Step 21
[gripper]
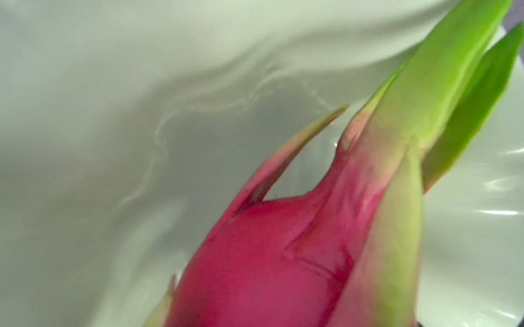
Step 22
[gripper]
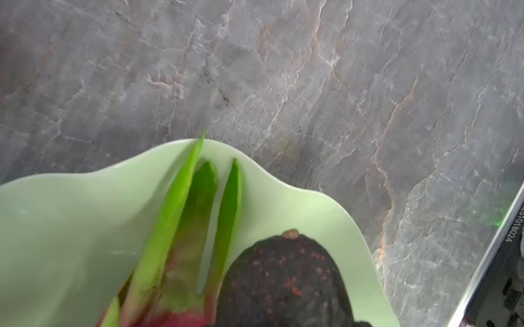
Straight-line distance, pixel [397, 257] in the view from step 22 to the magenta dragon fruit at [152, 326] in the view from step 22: 18.2 centimetres.
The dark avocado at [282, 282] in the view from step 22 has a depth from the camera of 7.4 centimetres.
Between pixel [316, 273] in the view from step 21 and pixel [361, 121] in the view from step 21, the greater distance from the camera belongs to pixel [361, 121] in the view from step 21.
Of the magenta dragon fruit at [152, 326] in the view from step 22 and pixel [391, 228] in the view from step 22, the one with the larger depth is pixel [391, 228] in the view from step 22.
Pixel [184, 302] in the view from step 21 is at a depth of 7.3 centimetres.
